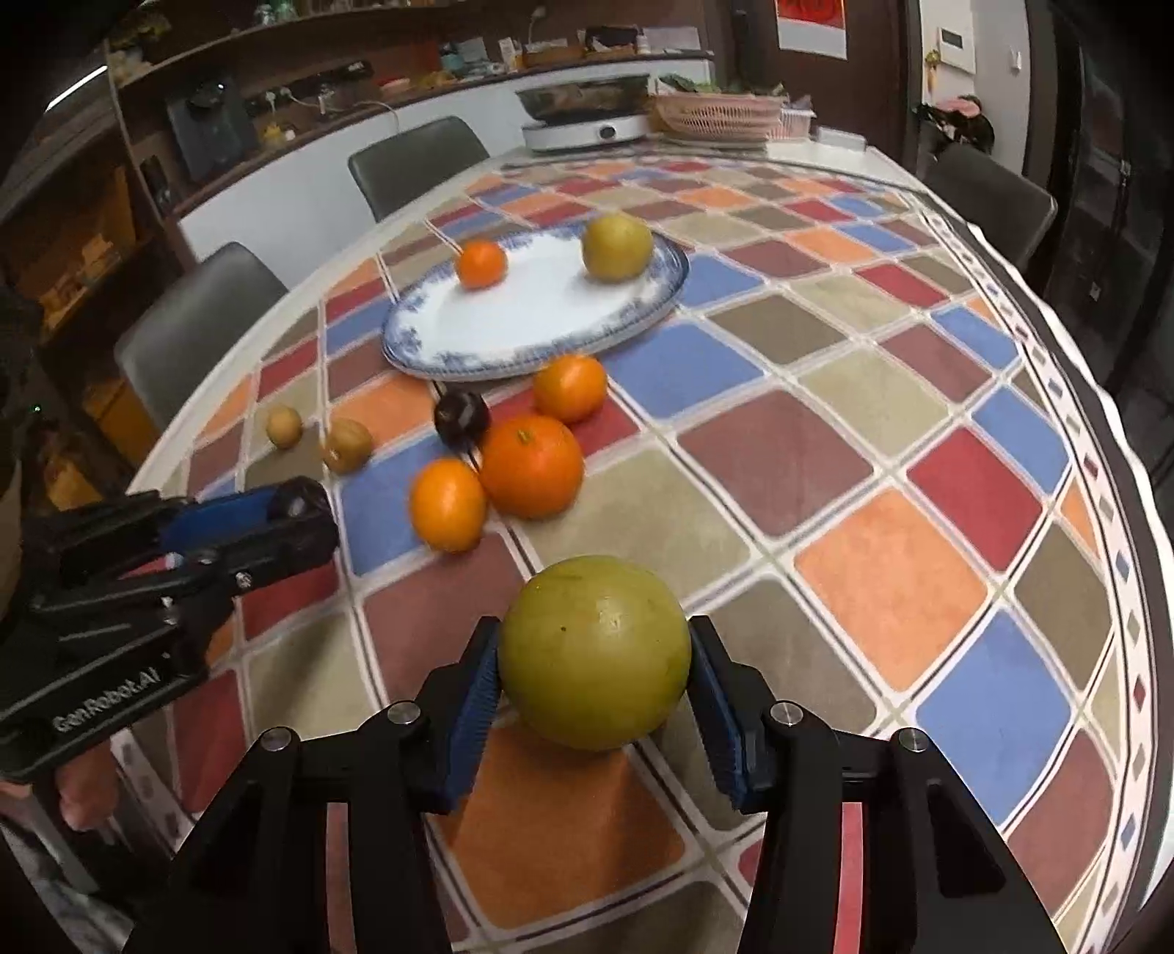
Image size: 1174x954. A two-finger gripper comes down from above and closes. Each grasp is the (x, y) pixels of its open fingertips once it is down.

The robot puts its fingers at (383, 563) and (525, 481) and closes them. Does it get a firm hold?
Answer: No

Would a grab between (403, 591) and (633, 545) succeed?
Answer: No

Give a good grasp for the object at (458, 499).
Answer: [[406, 520], [612, 470]]

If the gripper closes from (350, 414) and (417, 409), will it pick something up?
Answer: No

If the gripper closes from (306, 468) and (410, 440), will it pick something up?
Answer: Yes

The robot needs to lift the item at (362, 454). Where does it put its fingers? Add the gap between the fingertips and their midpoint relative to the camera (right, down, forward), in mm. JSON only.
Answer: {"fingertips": [[318, 488], [390, 427]], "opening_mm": 51, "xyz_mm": [-127, -26, 215]}

